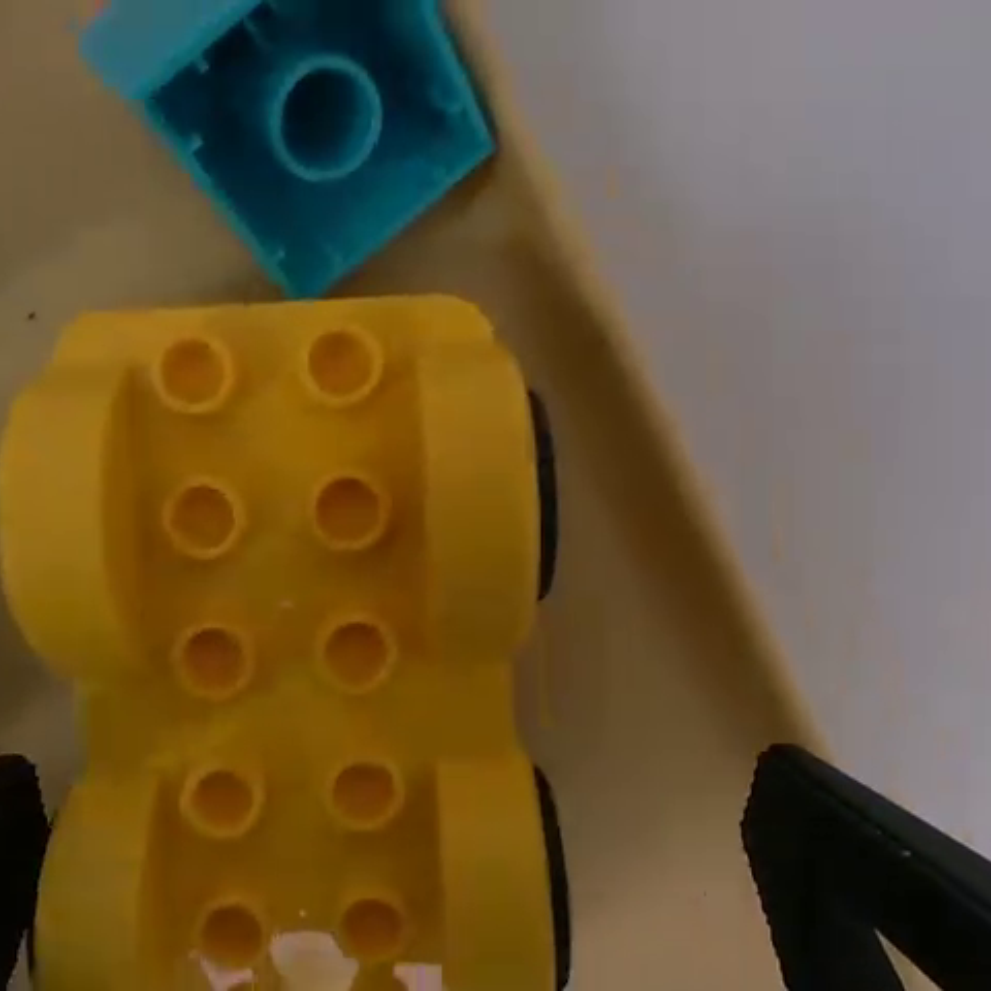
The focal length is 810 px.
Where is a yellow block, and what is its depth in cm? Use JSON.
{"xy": [273, 515], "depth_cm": 8.2}
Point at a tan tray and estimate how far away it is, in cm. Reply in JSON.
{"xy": [29, 207], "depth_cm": 11.4}
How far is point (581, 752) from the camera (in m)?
0.119
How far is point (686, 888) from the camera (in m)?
0.120
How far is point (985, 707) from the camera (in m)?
0.121
